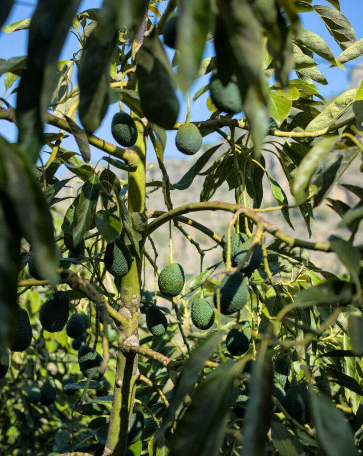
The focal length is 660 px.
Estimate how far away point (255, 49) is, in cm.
95.6
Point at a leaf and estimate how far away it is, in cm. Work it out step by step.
Position in the image: (85, 208)
Edges: (75, 245), (95, 174)
Apparent size = √((95 − 75)² + (245 − 174)²) = 74 px
Real size ≈ 16.0 cm
Distance from the camera = focal length × real size ÷ apparent size = 660 × 16.0 ÷ 74 = 142.7 cm
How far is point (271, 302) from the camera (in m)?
1.578
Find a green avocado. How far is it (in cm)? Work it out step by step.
Position in the image: (21, 331)
Edges: (19, 351), (23, 308)
Apparent size = √((23 − 19)² + (351 − 308)²) = 43 px
Real size ≈ 9.7 cm
Distance from the camera = focal length × real size ÷ apparent size = 660 × 9.7 ÷ 43 = 148.9 cm
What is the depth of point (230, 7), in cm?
96.9
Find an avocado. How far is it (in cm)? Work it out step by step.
Position in the image: (225, 95)
Edges: (211, 73), (238, 112)
Apparent size = √((238 − 211)² + (112 − 73)²) = 47 px
Real size ≈ 9.2 cm
Distance from the camera = focal length × real size ÷ apparent size = 660 × 9.2 ÷ 47 = 129.2 cm
